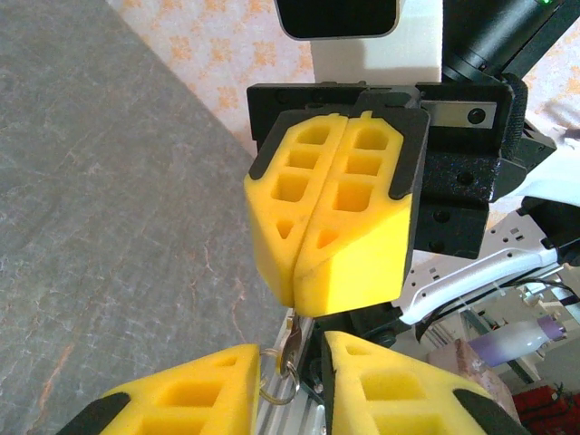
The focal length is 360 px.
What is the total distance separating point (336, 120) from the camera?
0.119 metres

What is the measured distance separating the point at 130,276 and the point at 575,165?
1.402ft

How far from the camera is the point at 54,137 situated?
17.01 inches

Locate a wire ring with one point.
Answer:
(276,390)

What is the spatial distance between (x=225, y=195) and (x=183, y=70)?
1.139 ft

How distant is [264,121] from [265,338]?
1.279 ft

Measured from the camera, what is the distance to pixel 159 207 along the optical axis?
0.487 m

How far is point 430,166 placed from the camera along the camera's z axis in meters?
0.140

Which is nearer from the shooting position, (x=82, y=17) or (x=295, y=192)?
(x=295, y=192)

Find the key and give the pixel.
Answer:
(291, 348)

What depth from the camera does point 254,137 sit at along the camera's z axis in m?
0.162

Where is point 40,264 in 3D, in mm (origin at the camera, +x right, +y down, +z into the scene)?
(-233, 43, 335)

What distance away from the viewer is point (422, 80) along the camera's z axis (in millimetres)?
141

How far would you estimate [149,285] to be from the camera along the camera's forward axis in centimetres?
40.5

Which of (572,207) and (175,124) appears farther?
(175,124)

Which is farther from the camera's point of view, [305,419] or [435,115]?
[305,419]

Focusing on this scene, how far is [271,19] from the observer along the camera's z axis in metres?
0.681

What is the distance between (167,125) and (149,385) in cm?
60.5

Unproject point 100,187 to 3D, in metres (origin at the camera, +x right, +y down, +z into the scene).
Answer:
(-0.229, -0.039, 0.437)
